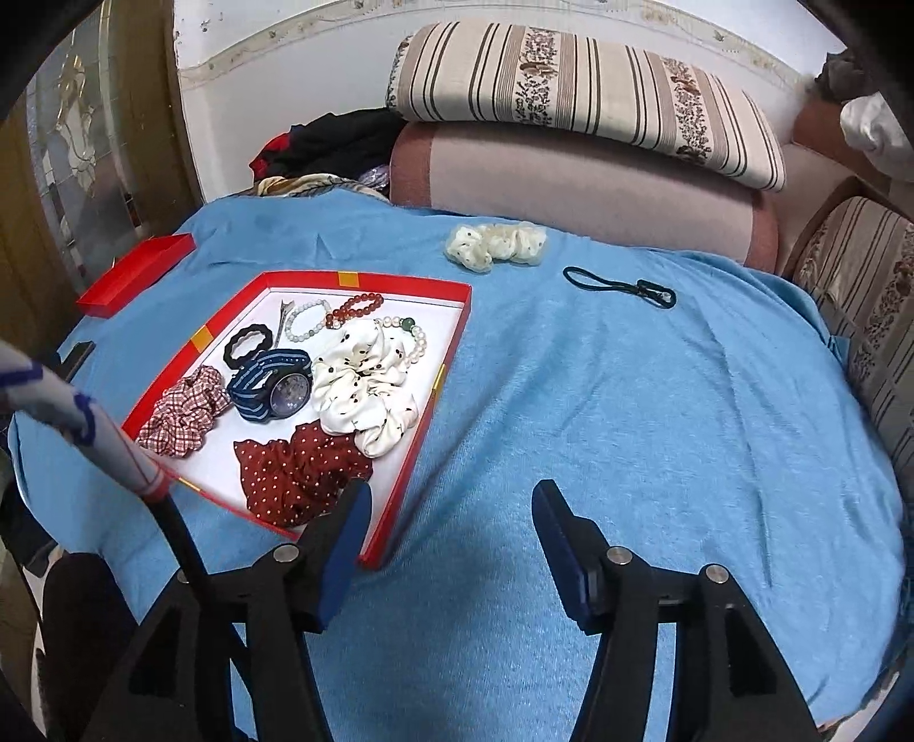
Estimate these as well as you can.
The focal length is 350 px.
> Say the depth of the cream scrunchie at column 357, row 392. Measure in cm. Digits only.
21.4
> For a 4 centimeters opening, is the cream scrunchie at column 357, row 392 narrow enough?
no
